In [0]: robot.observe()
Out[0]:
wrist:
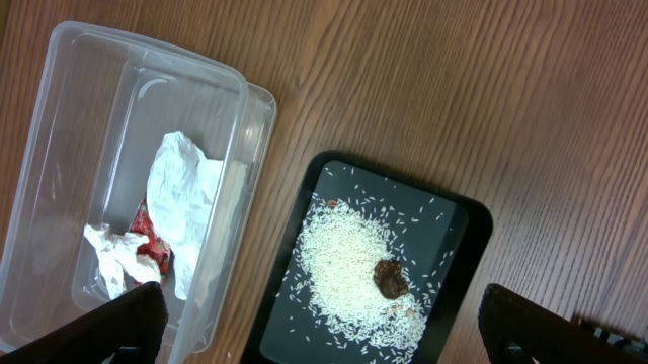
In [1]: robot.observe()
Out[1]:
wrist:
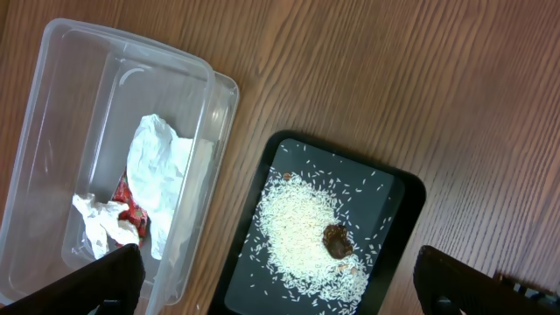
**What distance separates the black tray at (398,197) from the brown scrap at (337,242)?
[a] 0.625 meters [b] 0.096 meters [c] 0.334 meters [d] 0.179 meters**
b

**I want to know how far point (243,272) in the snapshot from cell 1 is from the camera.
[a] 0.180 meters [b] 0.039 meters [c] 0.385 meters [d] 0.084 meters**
c

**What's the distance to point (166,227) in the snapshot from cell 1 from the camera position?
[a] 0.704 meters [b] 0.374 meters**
b

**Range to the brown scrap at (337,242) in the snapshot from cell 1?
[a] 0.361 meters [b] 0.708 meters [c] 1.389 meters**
a

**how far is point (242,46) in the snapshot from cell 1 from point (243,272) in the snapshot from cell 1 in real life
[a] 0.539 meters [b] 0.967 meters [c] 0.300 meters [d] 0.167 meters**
c

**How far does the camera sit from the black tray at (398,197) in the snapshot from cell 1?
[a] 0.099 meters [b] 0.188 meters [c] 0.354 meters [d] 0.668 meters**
c

